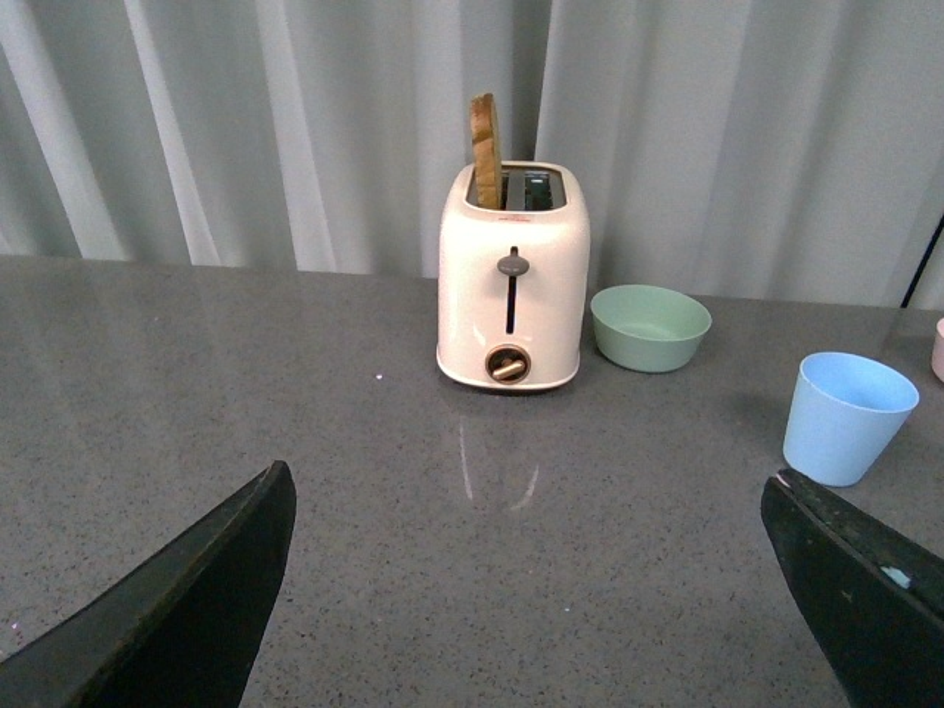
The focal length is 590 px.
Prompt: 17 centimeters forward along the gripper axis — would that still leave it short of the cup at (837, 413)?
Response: Yep.

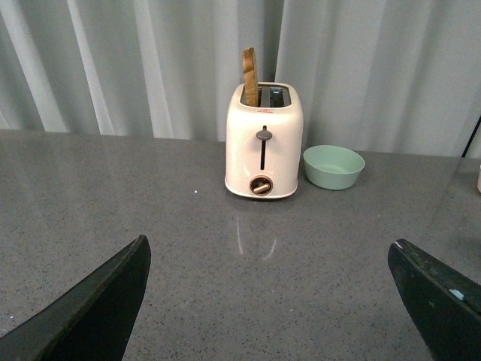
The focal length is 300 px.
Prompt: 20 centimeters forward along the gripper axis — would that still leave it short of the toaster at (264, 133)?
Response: Yep.

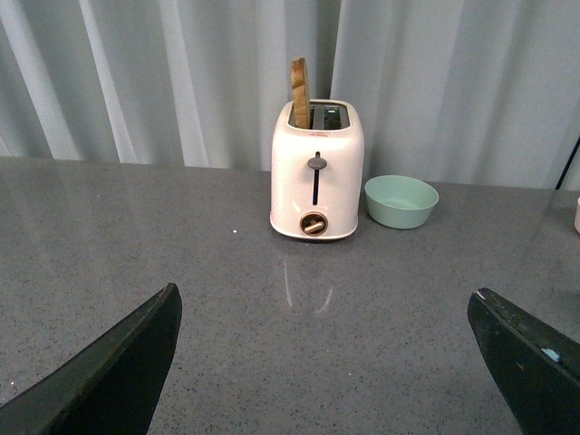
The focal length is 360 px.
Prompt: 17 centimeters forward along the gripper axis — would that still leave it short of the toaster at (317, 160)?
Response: Yep.

